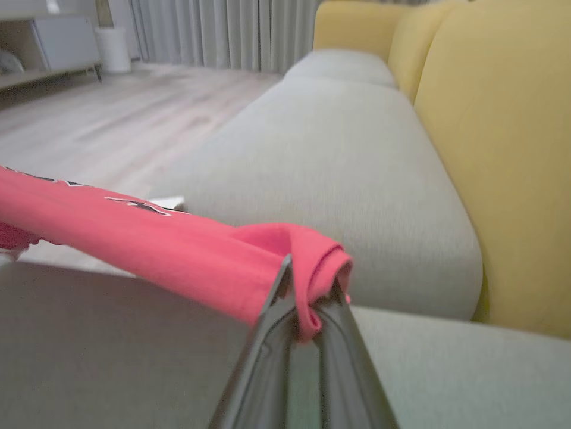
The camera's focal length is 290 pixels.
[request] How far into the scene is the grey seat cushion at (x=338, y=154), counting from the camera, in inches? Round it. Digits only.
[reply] 22
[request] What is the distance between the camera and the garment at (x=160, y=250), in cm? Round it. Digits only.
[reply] 14
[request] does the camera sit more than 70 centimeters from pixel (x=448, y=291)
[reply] No.
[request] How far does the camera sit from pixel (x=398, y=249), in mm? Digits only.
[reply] 396
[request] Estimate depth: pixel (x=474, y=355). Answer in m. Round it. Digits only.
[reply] 0.23
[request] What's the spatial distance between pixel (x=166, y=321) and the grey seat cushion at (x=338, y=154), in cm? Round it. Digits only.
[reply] 44
